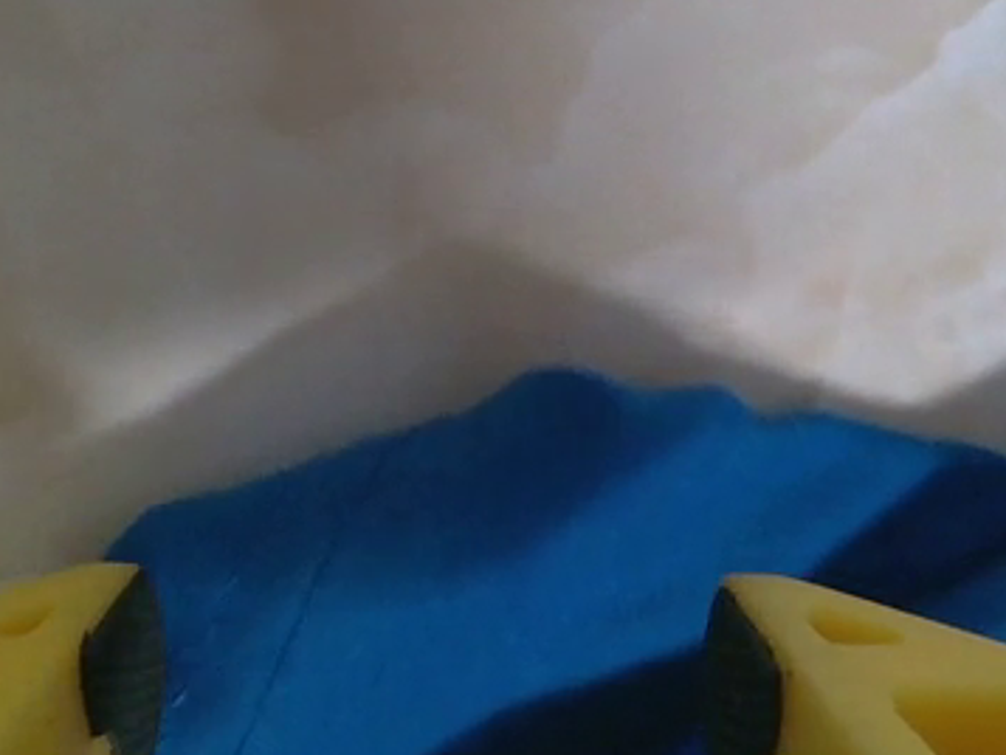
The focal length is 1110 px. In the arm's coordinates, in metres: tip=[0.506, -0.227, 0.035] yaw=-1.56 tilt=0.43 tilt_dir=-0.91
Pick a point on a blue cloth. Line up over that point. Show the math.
Blue cloth: pixel (432, 632)
Where the gripper would land: (392, 562)
Gap right in the picture ≈ 0.004 m
Gap up in the picture ≈ -0.008 m
Picture right, in the arm's axes = (cos(yaw), sin(yaw)) = (cos(-1.56), sin(-1.56)) = (0.011, -1.000)
Picture up, in the arm's axes = (-sin(yaw), cos(yaw)) = (1.000, 0.011)
Move = gap right * picture right + gap up * picture up = 0.004 * (0.011, -1.000) + (-0.008) * (1.000, 0.011) = (-0.008, -0.004) m
Goal = tip + move = (0.506, -0.227) + (-0.008, -0.004) = (0.498, -0.231) m
Distance to move = sqrt((-0.008)^2 + (-0.004)^2) = 0.009 m
Lined up already (within 0.02 m)? 0.009 < 0.02, so yes
